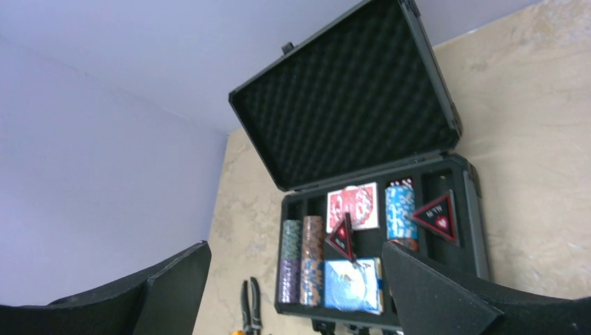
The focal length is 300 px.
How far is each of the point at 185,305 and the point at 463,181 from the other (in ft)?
1.133

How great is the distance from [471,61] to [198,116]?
0.689 metres

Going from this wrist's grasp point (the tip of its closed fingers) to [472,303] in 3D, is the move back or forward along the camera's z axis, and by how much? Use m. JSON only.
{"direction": "back", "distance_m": 0.075}

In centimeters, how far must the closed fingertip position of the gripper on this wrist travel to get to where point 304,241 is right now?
35.4

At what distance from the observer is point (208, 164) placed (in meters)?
0.907

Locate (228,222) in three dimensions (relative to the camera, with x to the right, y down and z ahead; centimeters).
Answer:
(-19.2, 13.5, 80.1)

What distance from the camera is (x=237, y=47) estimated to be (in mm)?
583

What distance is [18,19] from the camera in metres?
0.575

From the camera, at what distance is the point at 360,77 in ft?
1.362

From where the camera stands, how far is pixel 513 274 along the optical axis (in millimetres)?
340

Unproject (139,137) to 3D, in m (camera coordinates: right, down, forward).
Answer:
(-0.419, -0.087, 0.782)

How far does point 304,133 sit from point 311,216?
0.458 feet

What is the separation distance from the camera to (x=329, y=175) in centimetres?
52.0

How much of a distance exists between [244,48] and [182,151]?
1.323ft

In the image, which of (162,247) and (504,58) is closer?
(504,58)

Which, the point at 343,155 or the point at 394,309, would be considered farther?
the point at 343,155

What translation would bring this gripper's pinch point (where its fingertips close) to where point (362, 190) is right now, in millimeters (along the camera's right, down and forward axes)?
(93, -7, 299)

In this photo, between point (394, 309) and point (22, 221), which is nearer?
point (394, 309)

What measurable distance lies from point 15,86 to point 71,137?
0.136 meters

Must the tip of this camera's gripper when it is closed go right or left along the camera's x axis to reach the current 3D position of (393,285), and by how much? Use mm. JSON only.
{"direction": "right", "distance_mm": 42}

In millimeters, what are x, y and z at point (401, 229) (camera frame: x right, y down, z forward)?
(125, 73, 377)

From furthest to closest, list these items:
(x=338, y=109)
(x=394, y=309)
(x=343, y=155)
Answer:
(x=343, y=155) → (x=338, y=109) → (x=394, y=309)

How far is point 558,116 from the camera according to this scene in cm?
35.3

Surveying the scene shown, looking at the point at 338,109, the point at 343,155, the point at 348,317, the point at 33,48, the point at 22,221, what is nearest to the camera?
the point at 348,317

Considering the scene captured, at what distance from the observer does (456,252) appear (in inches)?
14.21

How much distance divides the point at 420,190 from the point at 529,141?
14.2 cm

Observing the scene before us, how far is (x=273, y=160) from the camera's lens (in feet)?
1.899
